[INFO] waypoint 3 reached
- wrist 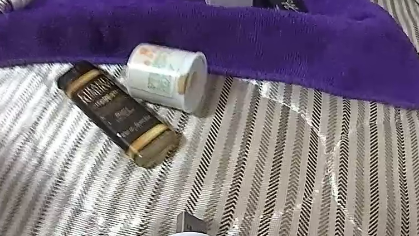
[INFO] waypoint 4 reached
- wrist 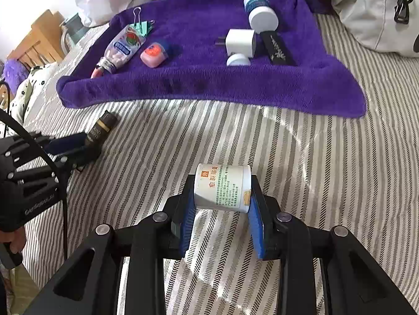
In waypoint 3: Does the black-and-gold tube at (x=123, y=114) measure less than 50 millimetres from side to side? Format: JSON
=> {"result": true}
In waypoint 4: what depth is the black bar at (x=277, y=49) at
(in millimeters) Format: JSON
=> {"result_mm": 186}
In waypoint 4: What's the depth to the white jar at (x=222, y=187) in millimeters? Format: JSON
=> {"result_mm": 100}
